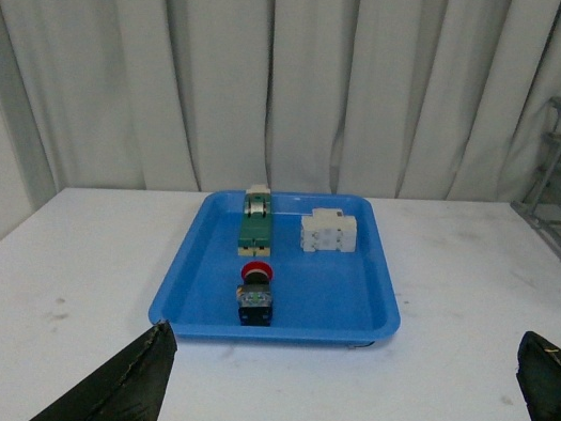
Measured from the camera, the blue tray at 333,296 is fifty-three centimetres away.
